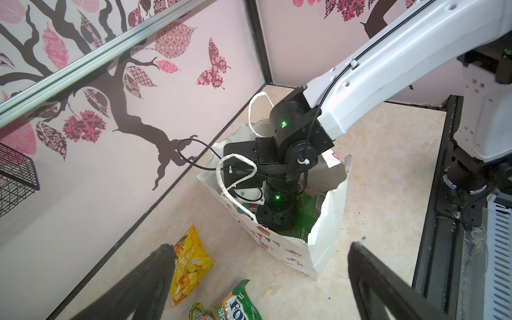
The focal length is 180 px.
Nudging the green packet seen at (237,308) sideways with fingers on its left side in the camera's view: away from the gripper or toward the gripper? toward the gripper
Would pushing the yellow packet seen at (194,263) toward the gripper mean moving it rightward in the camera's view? yes
